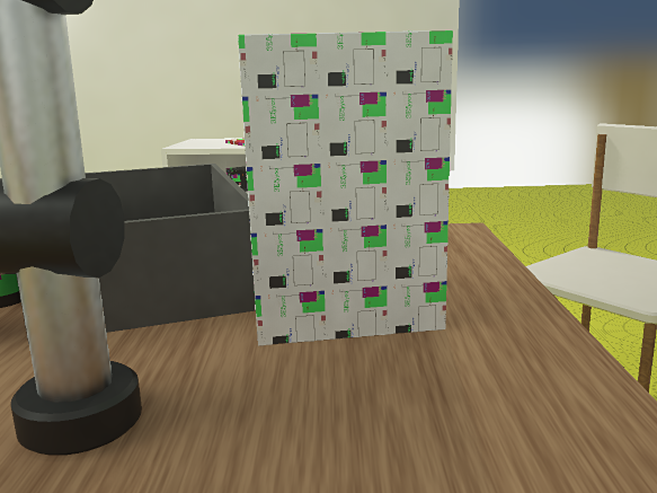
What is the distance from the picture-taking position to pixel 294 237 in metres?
0.615

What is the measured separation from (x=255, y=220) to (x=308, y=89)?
0.133 meters

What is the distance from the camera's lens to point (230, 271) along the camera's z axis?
0.712 meters

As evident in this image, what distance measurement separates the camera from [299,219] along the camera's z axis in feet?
2.004

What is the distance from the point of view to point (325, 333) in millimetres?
648

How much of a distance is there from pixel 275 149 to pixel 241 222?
138mm

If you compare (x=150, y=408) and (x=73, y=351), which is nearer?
(x=73, y=351)

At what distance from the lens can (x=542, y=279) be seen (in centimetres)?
172.8

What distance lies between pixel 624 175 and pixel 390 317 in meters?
1.497

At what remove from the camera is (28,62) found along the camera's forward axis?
0.411 metres

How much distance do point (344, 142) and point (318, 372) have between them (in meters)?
0.218

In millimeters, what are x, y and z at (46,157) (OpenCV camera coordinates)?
(-192, -61, 429)

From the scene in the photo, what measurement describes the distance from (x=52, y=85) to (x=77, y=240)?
106 mm

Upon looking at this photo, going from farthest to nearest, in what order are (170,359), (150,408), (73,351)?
(170,359) → (150,408) → (73,351)

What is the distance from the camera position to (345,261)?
62.9 cm

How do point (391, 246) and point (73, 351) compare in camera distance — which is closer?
point (73, 351)

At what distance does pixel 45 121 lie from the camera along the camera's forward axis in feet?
1.392

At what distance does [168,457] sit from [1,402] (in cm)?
18.8

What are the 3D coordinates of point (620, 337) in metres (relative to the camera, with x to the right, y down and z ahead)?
(1.130, 0.353, 2.416)

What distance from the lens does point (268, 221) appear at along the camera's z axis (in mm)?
607

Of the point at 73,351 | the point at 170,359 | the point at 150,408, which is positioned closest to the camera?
the point at 73,351

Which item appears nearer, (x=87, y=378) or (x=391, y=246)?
(x=87, y=378)

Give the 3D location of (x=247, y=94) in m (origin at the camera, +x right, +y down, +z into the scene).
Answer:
(-0.074, -0.139, 0.572)
